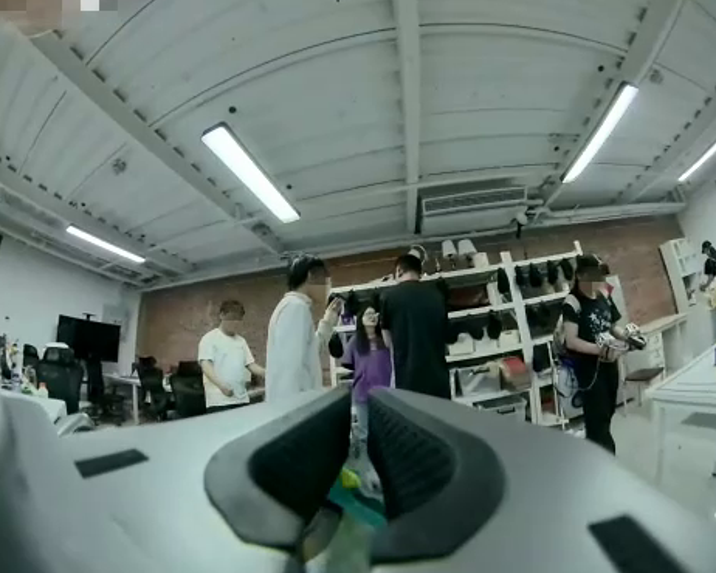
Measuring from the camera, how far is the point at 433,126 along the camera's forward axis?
69.65 inches

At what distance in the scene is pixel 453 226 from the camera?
3002 mm

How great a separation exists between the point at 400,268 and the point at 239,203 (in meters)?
2.200

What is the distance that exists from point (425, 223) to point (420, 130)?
1.241 metres

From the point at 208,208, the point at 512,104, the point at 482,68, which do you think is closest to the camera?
the point at 482,68

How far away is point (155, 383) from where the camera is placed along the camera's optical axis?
106.34 inches

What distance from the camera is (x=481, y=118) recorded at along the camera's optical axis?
1662mm

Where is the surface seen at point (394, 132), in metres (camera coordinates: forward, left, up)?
(1.836, -0.327, 1.372)

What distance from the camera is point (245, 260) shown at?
3.777m

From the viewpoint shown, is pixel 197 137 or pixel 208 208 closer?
pixel 197 137

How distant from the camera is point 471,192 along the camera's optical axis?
240.7 cm

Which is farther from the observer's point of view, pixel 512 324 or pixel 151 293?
pixel 151 293

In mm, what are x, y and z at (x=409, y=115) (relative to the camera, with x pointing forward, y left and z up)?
(1448, -381, 1247)

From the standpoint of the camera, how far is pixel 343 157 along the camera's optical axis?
208.8cm

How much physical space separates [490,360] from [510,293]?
0.736 m

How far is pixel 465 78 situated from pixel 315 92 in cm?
114.9

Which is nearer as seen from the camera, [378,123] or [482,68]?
[482,68]

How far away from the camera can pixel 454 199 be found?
2469 millimetres

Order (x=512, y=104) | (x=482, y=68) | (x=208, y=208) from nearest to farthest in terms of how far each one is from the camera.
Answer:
(x=482, y=68) < (x=512, y=104) < (x=208, y=208)

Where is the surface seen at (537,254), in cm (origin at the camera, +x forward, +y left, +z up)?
(291.6, -260.7, 43.3)

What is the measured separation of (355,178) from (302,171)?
57.8 cm

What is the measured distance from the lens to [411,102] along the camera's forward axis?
134.6cm

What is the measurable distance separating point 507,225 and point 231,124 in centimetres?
356.9
